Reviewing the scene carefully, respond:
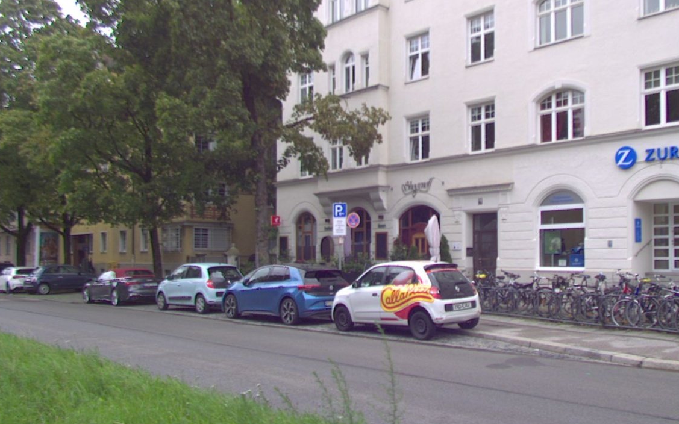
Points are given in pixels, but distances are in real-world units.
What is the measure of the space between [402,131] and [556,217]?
24.8ft

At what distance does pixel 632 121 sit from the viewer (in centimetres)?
1851

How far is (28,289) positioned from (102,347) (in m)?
24.0

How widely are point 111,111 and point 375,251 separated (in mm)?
12020

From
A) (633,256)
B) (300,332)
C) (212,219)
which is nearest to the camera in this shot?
(300,332)

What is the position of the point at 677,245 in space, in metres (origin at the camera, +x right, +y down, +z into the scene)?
(11.13, 1.04, 18.55)

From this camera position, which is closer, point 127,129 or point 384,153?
point 384,153

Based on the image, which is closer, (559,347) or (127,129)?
(559,347)

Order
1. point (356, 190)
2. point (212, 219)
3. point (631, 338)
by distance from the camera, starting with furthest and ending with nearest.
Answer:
point (212, 219)
point (356, 190)
point (631, 338)

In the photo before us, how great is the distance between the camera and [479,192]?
22.8m

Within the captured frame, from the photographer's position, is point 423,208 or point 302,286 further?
point 423,208

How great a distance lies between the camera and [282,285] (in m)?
15.7

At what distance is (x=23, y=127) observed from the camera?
32.8 meters

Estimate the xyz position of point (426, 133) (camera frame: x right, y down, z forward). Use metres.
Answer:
(4.36, -3.74, 29.45)

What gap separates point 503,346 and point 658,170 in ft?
34.0

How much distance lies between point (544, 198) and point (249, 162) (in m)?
11.1

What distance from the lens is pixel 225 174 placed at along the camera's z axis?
22.8 metres

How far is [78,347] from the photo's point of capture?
1145 cm

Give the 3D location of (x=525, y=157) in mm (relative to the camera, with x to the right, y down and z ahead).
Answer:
(6852, -1950, 21481)

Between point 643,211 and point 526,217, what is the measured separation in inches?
160

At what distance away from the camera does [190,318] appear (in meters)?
18.9

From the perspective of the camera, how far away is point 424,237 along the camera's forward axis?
82.9 ft

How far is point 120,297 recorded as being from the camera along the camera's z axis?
23093 mm
